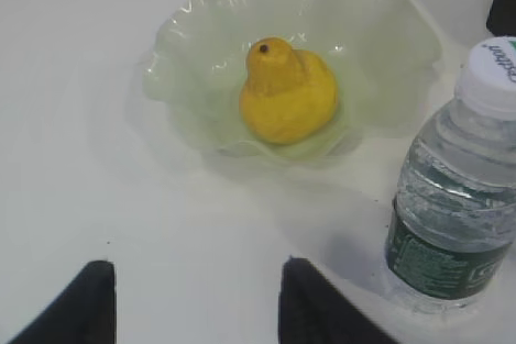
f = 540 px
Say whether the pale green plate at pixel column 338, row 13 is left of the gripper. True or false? False.
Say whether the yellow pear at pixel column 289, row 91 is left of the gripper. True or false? False.
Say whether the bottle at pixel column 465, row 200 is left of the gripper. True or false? False.
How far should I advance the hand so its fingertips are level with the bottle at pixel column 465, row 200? About 12.3 centimeters.
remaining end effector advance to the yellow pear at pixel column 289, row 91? About 27.6 centimeters.
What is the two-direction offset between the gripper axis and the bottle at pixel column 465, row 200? Right 12.3 centimeters, down 3.5 centimeters.
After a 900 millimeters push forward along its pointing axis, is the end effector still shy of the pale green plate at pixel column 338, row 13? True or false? False.
